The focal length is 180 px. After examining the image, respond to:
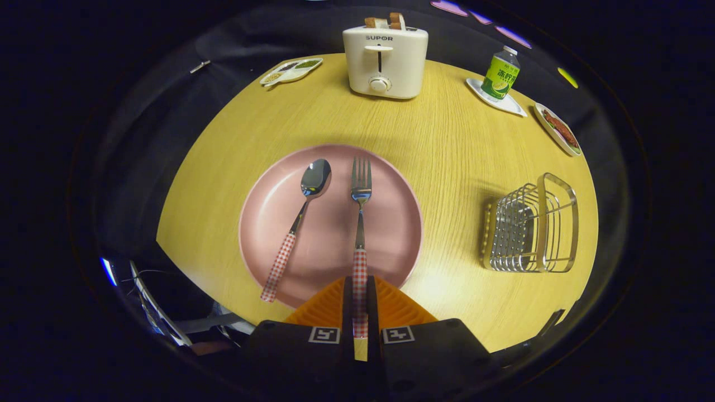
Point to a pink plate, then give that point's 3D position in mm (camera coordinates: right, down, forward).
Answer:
(391, 223), at (31, 18, 197)

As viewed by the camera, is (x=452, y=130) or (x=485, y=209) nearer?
(x=485, y=209)

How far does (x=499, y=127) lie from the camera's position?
9.41 inches

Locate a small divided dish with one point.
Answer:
[290, 70]

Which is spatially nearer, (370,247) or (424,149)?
(370,247)

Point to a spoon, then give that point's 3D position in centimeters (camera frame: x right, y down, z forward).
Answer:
(316, 177), at (-5.5, -4.2, 21.2)

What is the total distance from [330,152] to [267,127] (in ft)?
0.57

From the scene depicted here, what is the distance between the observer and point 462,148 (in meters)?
0.23

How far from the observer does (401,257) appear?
0.591 feet

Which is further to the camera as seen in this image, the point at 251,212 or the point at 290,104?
the point at 290,104

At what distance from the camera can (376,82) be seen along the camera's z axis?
0.723 feet

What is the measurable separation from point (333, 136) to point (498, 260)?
285 millimetres

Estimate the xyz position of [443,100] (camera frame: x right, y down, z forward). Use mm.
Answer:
(156, -238, 269)

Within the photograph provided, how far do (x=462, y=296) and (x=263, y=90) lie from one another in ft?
2.10

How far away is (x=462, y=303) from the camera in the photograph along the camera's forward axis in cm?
16.6

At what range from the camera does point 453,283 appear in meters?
0.18

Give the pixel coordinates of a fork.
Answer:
(360, 223)

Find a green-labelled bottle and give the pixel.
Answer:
(501, 73)

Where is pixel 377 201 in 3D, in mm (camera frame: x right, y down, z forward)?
(18, -9, 206)

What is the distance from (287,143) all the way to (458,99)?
0.34 metres

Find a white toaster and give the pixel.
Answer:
(385, 62)

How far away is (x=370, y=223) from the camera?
199mm

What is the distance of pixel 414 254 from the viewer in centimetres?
17.1
